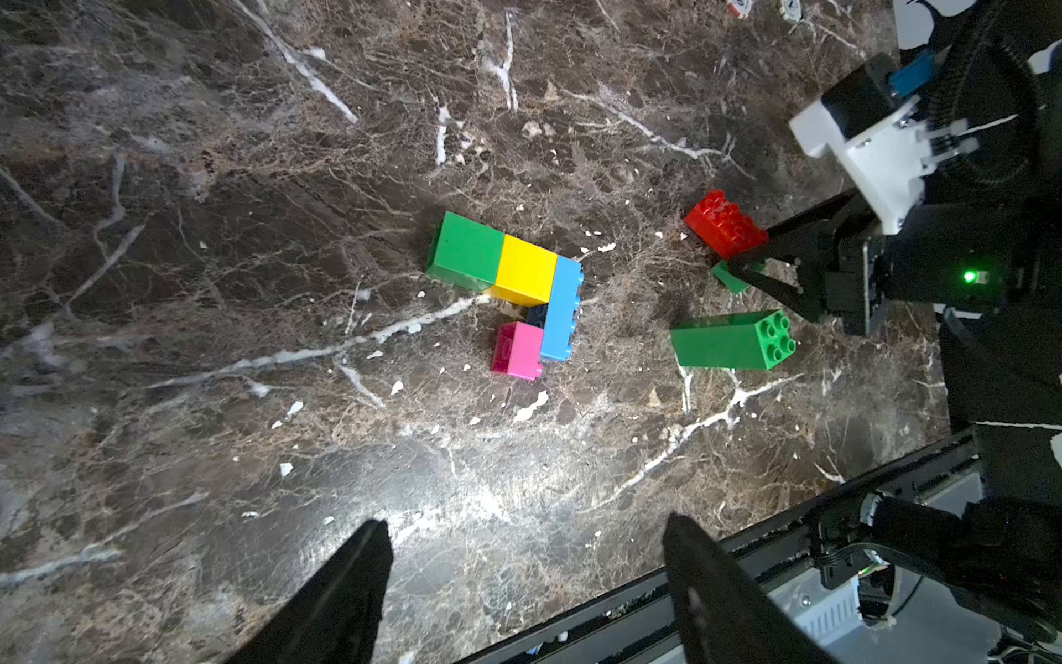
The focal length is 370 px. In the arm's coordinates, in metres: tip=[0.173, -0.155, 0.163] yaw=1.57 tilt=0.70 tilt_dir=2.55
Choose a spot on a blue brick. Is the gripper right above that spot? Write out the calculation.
Blue brick: pixel (562, 308)
Spot straight below the gripper: (418, 432)
Error right in the picture ≈ 0.085 m
Error up in the picture ≈ 0.073 m
Picture right, in the arm's axes = (cos(yaw), sin(yaw)) = (cos(1.57), sin(1.57)) = (0.001, 1.000)
Picture up, in the arm's axes = (-sin(yaw), cos(yaw)) = (-1.000, 0.001)
Move = error right × picture right + error up × picture up = 0.085 × (0.001, 1.000) + 0.073 × (-1.000, 0.001) = (-0.073, 0.085) m
Target = tip + move = (0.173, -0.155) + (-0.073, 0.085) = (0.100, -0.070) m
Distance to move = √((-0.073)² + 0.085²) = 0.112 m
Lined up (within 0.02 m)? 0.112 ≥ 0.02, so no
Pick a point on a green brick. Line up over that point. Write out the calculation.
Green brick: pixel (466, 250)
Spot straight below the gripper: (418, 432)
Error right in the picture ≈ 0.020 m
Error up in the picture ≈ 0.103 m
Picture right, in the arm's axes = (cos(yaw), sin(yaw)) = (cos(1.57), sin(1.57)) = (0.001, 1.000)
Picture up, in the arm's axes = (-sin(yaw), cos(yaw)) = (-1.000, 0.001)
Move = error right × picture right + error up × picture up = 0.020 × (0.001, 1.000) + 0.103 × (-1.000, 0.001) = (-0.103, 0.020) m
Target = tip + move = (0.173, -0.155) + (-0.103, 0.020) = (0.070, -0.135) m
Distance to move = √((-0.103)² + 0.020²) = 0.105 m
Lined up already (within 0.02 m)? 0.105 ≥ 0.02, so no
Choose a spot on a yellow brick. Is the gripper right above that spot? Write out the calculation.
Yellow brick: pixel (526, 269)
Spot straight below the gripper: (418, 432)
Error right in the picture ≈ 0.060 m
Error up in the picture ≈ 0.095 m
Picture right, in the arm's axes = (cos(yaw), sin(yaw)) = (cos(1.57), sin(1.57)) = (0.001, 1.000)
Picture up, in the arm's axes = (-sin(yaw), cos(yaw)) = (-1.000, 0.001)
Move = error right × picture right + error up × picture up = 0.060 × (0.001, 1.000) + 0.095 × (-1.000, 0.001) = (-0.095, 0.060) m
Target = tip + move = (0.173, -0.155) + (-0.095, 0.060) = (0.078, -0.095) m
Distance to move = √((-0.095)² + 0.060²) = 0.112 m
Lined up (within 0.02 m)? 0.112 ≥ 0.02, so no
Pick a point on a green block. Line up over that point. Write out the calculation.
Green block: pixel (731, 338)
Spot straight below the gripper: (418, 432)
Error right in the picture ≈ 0.211 m
Error up in the picture ≈ 0.055 m
Picture right, in the arm's axes = (cos(yaw), sin(yaw)) = (cos(1.57), sin(1.57)) = (0.001, 1.000)
Picture up, in the arm's axes = (-sin(yaw), cos(yaw)) = (-1.000, 0.001)
Move = error right × picture right + error up × picture up = 0.211 × (0.001, 1.000) + 0.055 × (-1.000, 0.001) = (-0.055, 0.211) m
Target = tip + move = (0.173, -0.155) + (-0.055, 0.211) = (0.118, 0.056) m
Distance to move = √((-0.055)² + 0.211²) = 0.218 m
Lined up already (within 0.02 m)? 0.218 ≥ 0.02, so no
